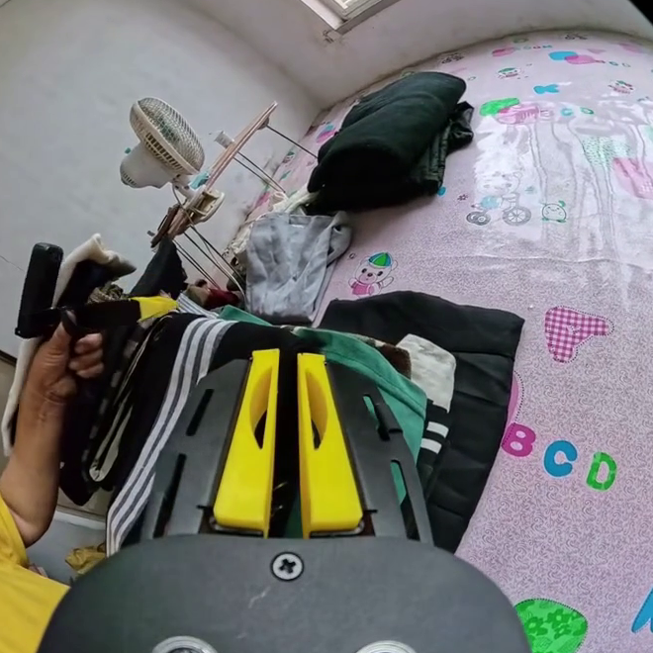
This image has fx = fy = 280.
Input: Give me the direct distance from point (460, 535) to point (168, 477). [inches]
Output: 15.3
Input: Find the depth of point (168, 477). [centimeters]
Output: 5.7
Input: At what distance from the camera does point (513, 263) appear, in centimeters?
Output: 45.4
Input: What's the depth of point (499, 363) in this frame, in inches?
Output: 14.1
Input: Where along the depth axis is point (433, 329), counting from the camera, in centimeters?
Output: 43.2
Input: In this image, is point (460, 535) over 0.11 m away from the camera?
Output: Yes.
